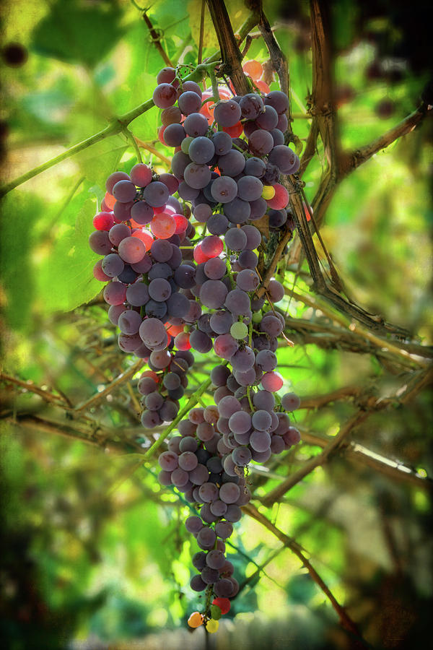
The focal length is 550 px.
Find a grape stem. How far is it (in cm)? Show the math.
Pixel: (178, 418)
Edge pixels: (143, 461), (226, 362)
Apparent size = sqrt((226 - 143)^2 + (461 - 362)^2) = 129 px
Physical size: about 7.0 cm
Distance from the camera = focal length * physical size / apparent size = 550 * 7.0 / 129 = 29.8 cm
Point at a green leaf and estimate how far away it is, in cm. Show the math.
Pixel: (70, 260)
Edge pixels: (58, 310), (87, 185)
Apparent size = sqrt((87 - 58)^2 + (310 - 185)^2) = 128 px
Physical size: about 6.6 cm
Distance from the camera = focal length * physical size / apparent size = 550 * 6.6 / 128 = 28.4 cm
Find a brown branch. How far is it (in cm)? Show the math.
Pixel: (309, 568)
Edge pixels: (250, 503), (366, 646)
Apparent size = sqrt((366 - 250)^2 + (646 - 503)^2) = 184 px
Physical size: about 13.1 cm
Distance from the camera = focal length * physical size / apparent size = 550 * 13.1 / 184 = 39.2 cm
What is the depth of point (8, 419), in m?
0.434
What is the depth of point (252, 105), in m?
0.228
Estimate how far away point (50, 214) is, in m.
0.302
